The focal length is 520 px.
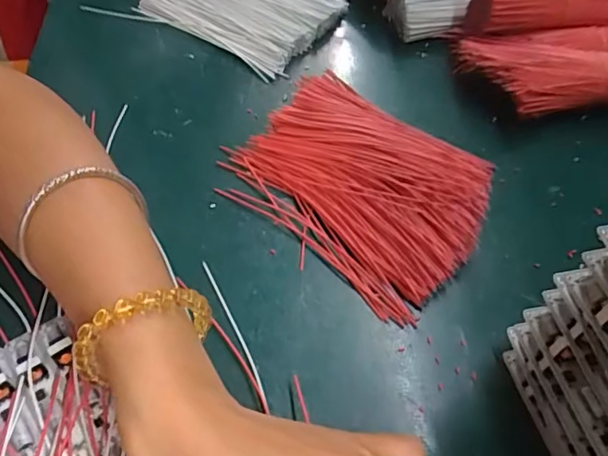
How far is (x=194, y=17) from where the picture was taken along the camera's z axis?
0.433 metres

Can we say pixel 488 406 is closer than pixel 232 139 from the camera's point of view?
Yes

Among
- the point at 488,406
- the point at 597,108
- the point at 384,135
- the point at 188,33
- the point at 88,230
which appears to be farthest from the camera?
the point at 188,33

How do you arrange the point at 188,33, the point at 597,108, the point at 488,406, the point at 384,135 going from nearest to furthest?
the point at 488,406, the point at 384,135, the point at 597,108, the point at 188,33

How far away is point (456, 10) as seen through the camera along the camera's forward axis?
416 mm

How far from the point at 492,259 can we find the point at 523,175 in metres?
0.080

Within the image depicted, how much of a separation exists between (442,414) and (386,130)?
0.176 metres

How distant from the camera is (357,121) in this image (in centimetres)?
34.0

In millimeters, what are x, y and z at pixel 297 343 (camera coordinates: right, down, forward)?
(-3, 61, 272)

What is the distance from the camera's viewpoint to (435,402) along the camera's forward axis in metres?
0.258

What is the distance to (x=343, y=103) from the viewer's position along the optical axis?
1.156 feet

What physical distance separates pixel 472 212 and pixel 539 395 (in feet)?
0.353

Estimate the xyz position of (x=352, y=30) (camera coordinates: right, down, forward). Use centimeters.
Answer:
(4.1, -16.6, 43.8)

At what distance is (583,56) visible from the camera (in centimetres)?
38.8

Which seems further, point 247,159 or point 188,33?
point 188,33

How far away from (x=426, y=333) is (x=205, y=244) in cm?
13.4

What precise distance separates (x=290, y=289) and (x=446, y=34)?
0.265 m

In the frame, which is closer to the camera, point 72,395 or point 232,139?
point 72,395

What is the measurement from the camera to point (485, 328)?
28.6 cm

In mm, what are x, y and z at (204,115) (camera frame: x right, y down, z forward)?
(-70, -79, 365)

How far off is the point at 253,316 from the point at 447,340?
105 mm

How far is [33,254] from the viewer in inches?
8.87

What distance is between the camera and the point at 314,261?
0.999 ft
